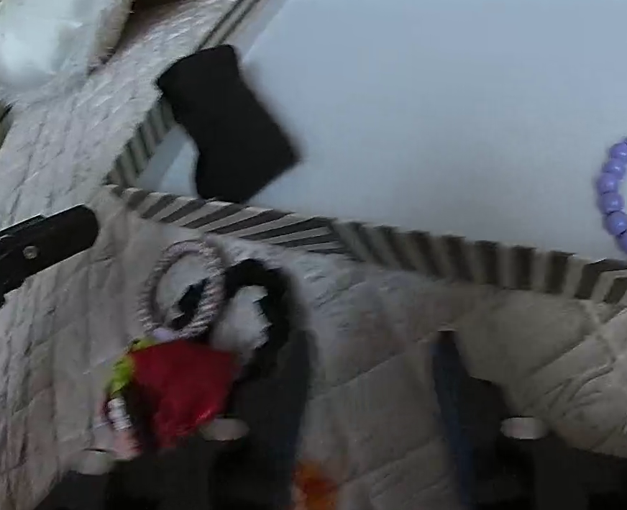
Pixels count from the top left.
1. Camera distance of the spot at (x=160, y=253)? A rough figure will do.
~0.24 metres.
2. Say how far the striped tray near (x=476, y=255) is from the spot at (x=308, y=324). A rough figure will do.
~0.07 metres.
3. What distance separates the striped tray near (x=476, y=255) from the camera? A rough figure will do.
~0.14 metres.
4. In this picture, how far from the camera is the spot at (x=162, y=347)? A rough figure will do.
~0.17 metres.
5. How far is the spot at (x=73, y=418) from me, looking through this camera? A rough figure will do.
~0.20 metres.
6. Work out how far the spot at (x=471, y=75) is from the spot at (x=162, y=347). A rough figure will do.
~0.20 metres.
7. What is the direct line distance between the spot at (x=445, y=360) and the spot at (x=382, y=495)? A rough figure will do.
~0.07 metres.
